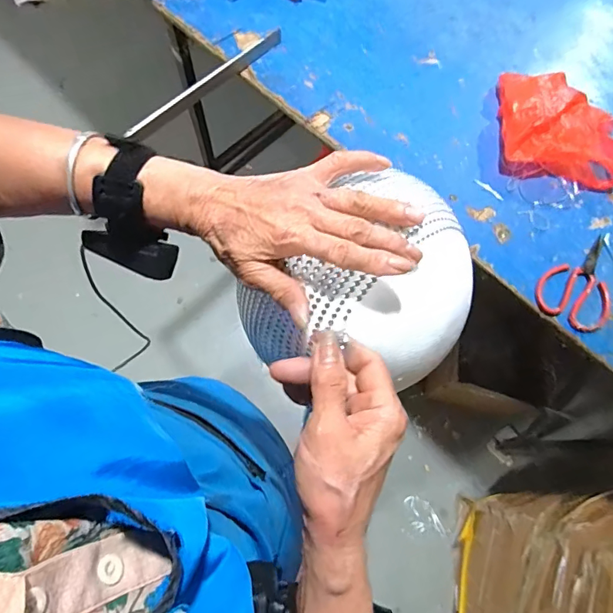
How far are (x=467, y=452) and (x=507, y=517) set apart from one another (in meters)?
0.340

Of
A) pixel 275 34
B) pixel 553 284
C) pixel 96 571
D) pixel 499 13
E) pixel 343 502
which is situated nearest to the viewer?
pixel 96 571

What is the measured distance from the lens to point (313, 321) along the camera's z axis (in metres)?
0.305

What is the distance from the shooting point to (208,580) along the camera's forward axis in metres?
0.222

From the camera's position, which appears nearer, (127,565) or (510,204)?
(127,565)

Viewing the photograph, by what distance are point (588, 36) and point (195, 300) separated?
45.54 inches

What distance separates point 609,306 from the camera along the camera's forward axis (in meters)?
0.628

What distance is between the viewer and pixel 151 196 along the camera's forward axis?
306 mm

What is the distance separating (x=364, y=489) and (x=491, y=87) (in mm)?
789

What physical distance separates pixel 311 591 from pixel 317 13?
3.010ft

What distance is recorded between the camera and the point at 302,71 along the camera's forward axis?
771 millimetres

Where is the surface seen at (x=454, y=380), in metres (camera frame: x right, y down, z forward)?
(0.362, 0.183, 1.101)

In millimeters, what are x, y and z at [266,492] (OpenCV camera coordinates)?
(-37, 170, 406)

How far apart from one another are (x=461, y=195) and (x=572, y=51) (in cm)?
39.5

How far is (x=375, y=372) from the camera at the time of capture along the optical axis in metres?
0.271

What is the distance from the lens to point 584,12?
2.840 ft

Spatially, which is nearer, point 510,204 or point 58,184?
point 58,184

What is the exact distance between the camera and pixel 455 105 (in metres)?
0.765

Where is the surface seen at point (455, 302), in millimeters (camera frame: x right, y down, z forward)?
(107, -3, 323)

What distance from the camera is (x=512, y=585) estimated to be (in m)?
0.848

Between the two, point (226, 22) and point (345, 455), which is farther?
point (226, 22)

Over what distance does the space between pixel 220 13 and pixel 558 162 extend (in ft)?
2.158

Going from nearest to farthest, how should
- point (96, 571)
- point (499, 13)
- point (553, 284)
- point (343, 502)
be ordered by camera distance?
point (96, 571)
point (343, 502)
point (553, 284)
point (499, 13)
